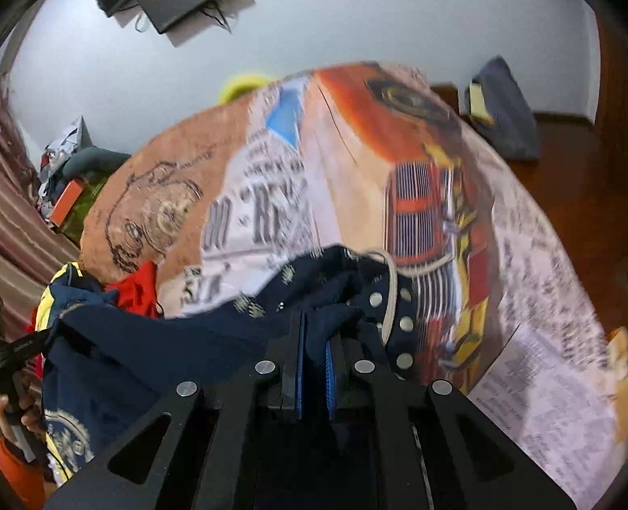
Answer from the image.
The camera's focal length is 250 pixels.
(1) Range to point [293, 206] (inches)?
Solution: 9.2 inches from the camera.
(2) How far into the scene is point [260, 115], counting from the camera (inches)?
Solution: I'd estimate 13.5 inches.
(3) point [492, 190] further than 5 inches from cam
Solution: yes
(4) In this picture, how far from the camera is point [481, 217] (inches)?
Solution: I'd estimate 7.6 inches.
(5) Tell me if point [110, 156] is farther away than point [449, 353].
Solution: yes
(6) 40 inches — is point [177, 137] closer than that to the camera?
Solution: yes
